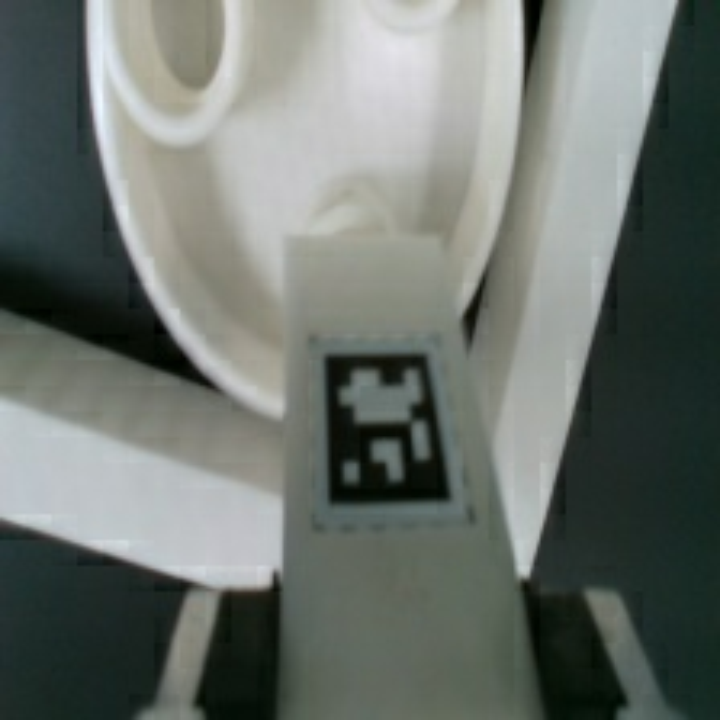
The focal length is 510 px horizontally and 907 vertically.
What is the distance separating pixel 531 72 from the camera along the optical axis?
5.73 inches

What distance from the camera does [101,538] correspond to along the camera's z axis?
140mm

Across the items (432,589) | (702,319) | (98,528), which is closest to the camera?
(432,589)

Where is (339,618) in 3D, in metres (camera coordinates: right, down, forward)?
(-0.003, 0.020, 0.067)

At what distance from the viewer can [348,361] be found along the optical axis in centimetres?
8.4

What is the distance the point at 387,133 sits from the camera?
0.148 m

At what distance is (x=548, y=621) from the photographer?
72mm

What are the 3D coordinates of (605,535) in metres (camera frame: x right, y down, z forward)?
(0.088, 0.037, 0.187)

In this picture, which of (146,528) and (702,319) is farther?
(702,319)

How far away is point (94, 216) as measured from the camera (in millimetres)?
151

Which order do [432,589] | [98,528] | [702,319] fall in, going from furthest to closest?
[702,319] > [98,528] > [432,589]

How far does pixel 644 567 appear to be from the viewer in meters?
0.192

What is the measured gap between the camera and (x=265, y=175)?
0.483 feet

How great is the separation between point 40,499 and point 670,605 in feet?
0.709

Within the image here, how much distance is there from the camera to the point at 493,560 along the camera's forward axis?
0.237ft

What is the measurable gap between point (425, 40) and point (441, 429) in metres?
0.084

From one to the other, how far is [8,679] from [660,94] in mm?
246

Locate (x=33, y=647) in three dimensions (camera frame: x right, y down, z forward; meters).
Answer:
(-0.117, 0.058, 0.180)

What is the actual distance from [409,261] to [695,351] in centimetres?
13.3

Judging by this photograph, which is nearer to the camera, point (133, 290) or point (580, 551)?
point (133, 290)

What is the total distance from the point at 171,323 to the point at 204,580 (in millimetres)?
44

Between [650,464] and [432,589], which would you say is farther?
[650,464]
